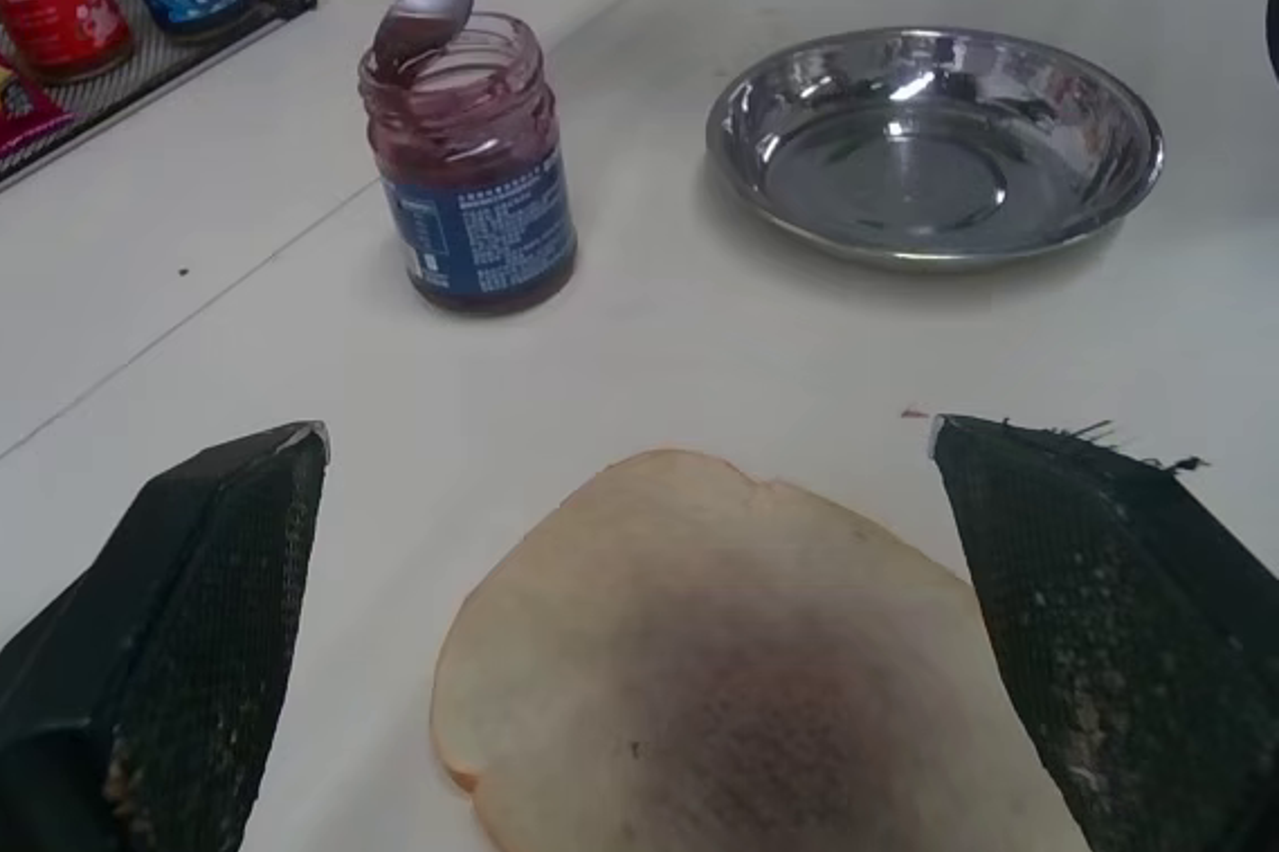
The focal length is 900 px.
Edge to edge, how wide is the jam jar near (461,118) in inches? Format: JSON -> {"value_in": 2.1}
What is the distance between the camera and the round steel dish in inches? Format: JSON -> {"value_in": 12.5}
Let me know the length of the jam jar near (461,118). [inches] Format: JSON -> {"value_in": 3.2}
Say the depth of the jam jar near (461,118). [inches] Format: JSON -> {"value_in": 9.9}
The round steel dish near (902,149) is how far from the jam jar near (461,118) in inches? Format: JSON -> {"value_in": 6.5}
